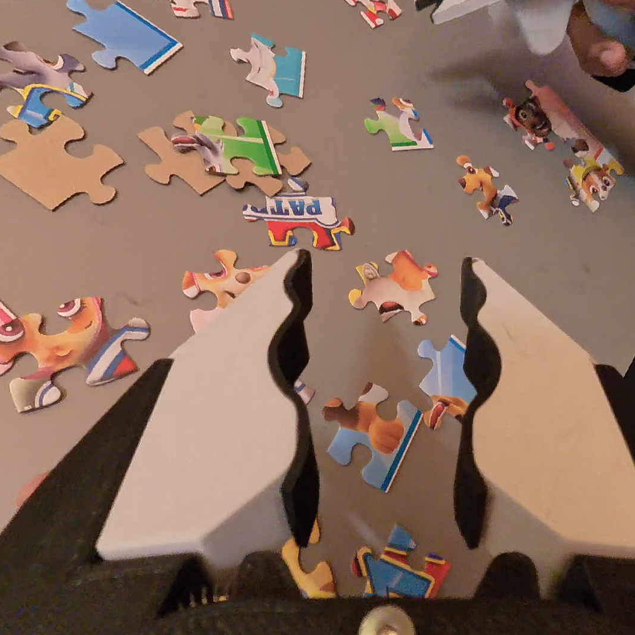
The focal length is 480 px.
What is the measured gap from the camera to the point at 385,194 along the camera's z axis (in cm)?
28.0

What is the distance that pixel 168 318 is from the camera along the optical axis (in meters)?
0.219

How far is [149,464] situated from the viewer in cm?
7.9

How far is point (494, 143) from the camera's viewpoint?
0.326m

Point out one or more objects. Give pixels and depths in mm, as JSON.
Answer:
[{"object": "grey table", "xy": [132, 251], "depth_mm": 225}]

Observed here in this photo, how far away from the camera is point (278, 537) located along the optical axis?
7.3 centimetres

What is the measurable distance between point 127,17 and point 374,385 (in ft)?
0.762

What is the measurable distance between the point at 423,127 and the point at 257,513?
0.297m

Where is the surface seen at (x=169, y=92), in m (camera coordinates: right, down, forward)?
(-0.072, -0.117, 0.262)

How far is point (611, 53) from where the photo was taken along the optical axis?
0.264m

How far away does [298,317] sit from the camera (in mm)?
109

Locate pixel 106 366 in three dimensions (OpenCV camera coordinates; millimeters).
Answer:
(-78, 18, 204)

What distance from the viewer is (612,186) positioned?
1.154ft
